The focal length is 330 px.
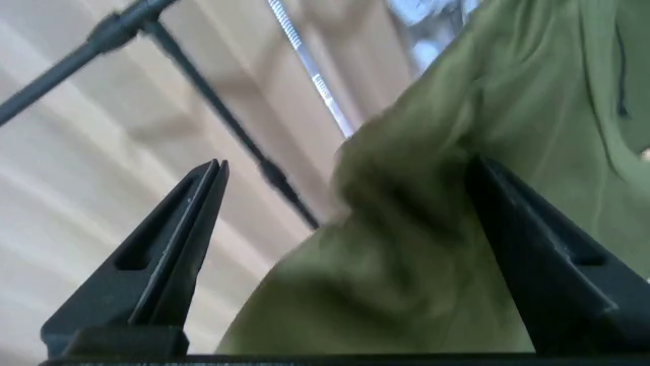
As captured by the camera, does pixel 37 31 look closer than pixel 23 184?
Yes

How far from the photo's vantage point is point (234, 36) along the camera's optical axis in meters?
0.65

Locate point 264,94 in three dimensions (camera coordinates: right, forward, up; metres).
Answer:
(-0.127, 0.741, 0.198)

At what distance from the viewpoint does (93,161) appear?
73.3cm

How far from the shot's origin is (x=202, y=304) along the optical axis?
110.5 cm

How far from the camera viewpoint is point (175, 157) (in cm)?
76.1

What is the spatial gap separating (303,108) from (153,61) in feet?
1.03

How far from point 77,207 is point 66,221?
54mm

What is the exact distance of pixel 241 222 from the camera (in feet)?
3.05

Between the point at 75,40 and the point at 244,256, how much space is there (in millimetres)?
694

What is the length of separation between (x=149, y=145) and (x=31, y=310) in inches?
25.67

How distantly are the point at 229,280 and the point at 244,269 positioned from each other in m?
0.06

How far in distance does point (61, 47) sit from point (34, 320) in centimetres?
82.6

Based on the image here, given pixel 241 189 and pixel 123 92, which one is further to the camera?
pixel 241 189

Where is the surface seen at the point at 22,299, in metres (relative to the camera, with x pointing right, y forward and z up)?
(-0.807, 0.893, -0.315)

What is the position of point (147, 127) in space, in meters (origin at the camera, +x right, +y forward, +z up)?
(-0.367, 0.700, 0.117)

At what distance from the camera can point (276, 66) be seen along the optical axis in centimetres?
69.3

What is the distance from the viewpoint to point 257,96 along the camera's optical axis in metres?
0.74

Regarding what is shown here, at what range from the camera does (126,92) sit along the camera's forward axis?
0.65 metres

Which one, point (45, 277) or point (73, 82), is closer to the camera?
point (73, 82)

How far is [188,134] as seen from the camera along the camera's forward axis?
2.480ft
